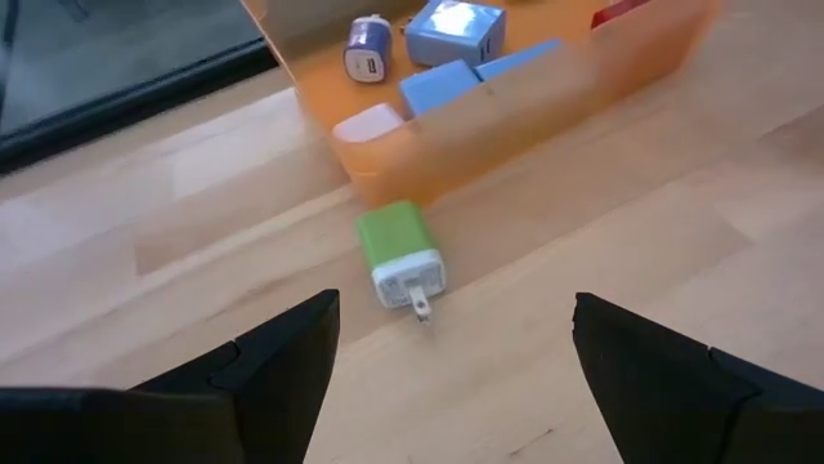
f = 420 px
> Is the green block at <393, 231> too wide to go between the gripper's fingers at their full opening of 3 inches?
no
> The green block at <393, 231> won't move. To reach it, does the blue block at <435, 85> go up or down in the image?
down
